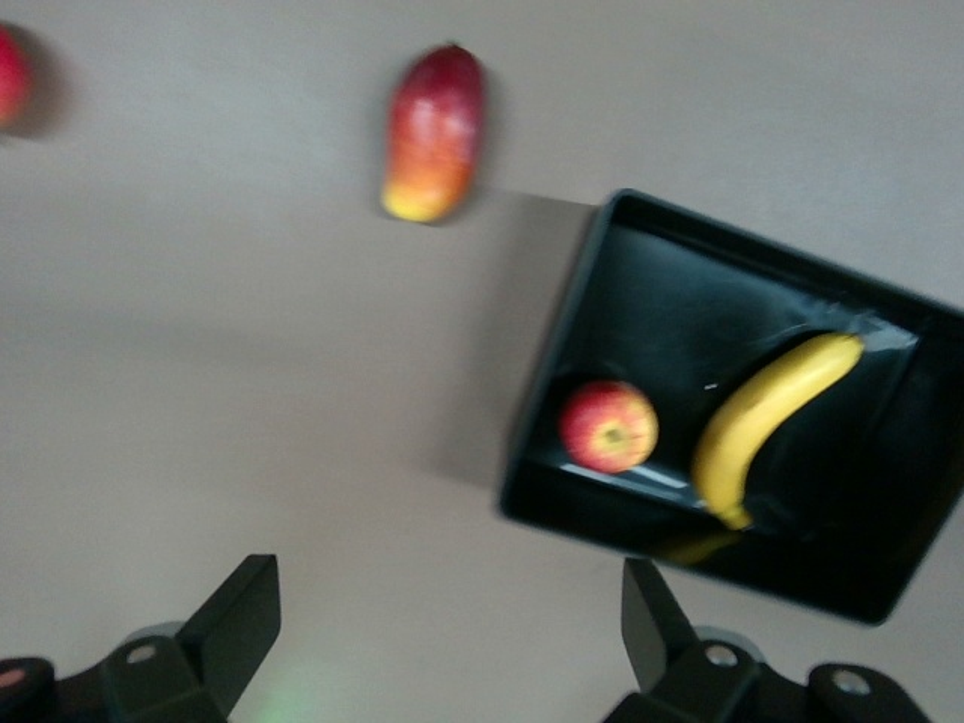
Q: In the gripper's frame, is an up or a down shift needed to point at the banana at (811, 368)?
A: up
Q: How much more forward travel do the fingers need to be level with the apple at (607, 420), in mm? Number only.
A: 275
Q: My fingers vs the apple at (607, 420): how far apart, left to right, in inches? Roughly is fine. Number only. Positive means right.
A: 4
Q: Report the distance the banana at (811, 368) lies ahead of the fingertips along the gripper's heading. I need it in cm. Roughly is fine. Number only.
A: 30
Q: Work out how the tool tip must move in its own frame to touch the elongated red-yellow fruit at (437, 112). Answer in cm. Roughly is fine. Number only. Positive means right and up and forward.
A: (-2, 21, 24)
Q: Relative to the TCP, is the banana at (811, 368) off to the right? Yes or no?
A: Yes.
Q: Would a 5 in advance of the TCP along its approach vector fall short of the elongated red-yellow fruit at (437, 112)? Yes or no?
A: Yes.
